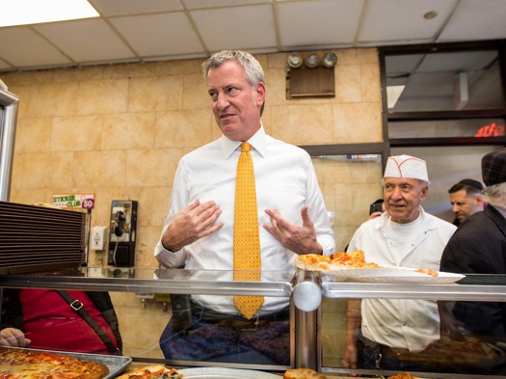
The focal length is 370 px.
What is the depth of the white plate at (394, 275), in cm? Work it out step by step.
Opposite edges: (329, 275), (464, 275)
Physical size ≈ 33.2 cm
Size in the image = 464 - 329 = 135 px
Distance from the camera = focal length × physical size / size in the image = 370 × 33.2 / 135 = 91.0 cm
